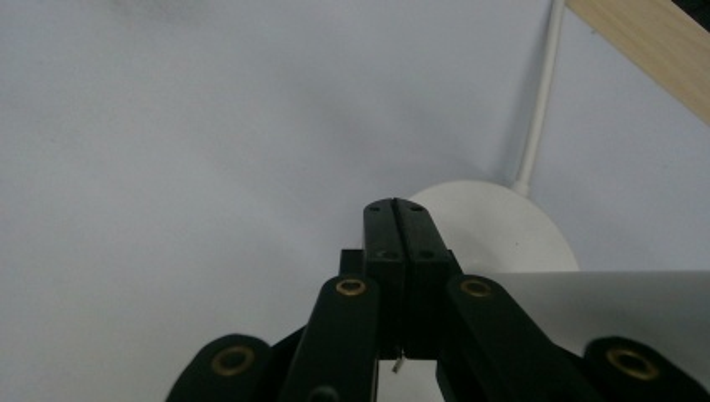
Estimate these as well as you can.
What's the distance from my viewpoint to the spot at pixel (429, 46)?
0.201 m.
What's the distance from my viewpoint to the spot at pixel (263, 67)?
0.183 m.
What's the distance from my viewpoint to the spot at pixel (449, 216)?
0.170 m.
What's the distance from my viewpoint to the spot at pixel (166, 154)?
0.167 m.
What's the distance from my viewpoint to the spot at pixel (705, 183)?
0.210 m.
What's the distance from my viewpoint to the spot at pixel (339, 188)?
0.177 m.
